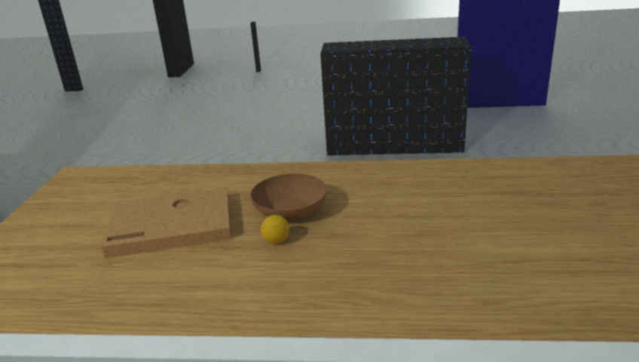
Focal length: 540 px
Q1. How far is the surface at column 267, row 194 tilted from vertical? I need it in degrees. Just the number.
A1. 46

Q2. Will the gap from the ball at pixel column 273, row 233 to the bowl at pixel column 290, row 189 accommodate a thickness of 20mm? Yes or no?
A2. No

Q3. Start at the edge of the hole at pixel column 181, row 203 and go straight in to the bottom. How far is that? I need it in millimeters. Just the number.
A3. 6

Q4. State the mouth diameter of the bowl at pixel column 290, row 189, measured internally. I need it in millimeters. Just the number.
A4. 123

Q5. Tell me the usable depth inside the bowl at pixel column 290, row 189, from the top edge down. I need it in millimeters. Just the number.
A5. 35

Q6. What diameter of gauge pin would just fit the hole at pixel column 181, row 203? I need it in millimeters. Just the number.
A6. 31

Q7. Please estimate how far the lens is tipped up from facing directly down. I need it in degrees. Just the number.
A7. 62

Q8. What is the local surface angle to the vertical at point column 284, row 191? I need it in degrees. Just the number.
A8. 49

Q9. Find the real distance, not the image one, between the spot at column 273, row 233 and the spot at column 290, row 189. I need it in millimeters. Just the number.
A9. 161

